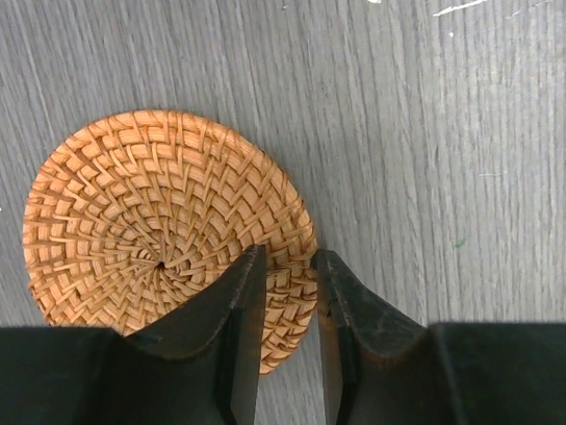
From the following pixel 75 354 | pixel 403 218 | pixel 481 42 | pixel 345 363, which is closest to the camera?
pixel 75 354

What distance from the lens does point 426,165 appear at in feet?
0.453

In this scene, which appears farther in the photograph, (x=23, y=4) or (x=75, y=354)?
(x=23, y=4)

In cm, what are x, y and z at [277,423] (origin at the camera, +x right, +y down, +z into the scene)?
(-0.2, 8.4, 18.1)

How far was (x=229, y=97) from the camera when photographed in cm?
14.2

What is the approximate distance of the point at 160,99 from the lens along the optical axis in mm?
146

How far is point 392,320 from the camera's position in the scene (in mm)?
85

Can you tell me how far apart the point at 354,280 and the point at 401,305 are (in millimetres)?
53

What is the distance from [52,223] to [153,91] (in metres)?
0.059

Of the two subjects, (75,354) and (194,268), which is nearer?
(75,354)

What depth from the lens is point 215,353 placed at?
6.7cm

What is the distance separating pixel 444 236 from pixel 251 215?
2.48 inches

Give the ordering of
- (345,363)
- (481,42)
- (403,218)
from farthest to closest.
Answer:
1. (403,218)
2. (481,42)
3. (345,363)

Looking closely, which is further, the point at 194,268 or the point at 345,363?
the point at 194,268

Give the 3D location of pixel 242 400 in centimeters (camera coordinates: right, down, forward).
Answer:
(-0.8, 3.7, 8.9)

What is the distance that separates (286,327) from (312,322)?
0.034 feet

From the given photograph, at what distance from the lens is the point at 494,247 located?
14.3cm

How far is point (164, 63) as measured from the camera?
0.142 meters

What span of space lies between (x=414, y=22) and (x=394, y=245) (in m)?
0.069

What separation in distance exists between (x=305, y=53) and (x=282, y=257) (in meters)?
0.065

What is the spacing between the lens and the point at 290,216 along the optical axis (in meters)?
0.145

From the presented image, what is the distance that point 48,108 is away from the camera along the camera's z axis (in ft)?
0.507

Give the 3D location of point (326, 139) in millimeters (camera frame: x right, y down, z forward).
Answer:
(14, -23, 141)
